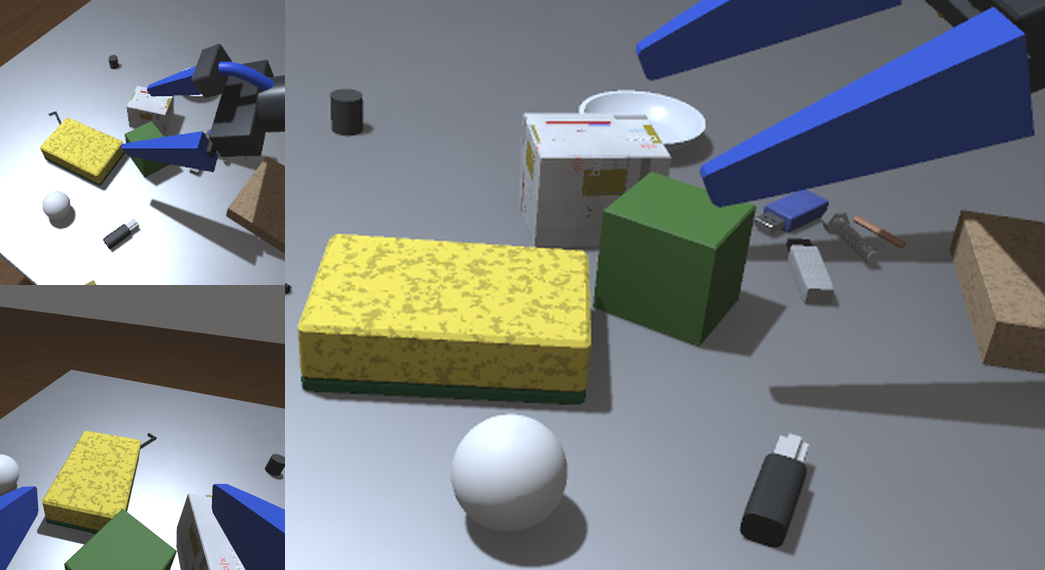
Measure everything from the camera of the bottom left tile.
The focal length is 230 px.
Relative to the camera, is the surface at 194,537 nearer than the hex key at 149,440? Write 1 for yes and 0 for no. 1
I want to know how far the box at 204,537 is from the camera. 16.6cm.
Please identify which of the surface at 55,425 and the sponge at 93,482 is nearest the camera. The sponge at 93,482.
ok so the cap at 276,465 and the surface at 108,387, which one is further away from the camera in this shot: The surface at 108,387.
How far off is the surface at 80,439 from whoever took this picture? 27.0cm.
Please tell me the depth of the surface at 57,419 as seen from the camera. 35.6cm.
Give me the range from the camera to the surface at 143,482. 26.9cm.
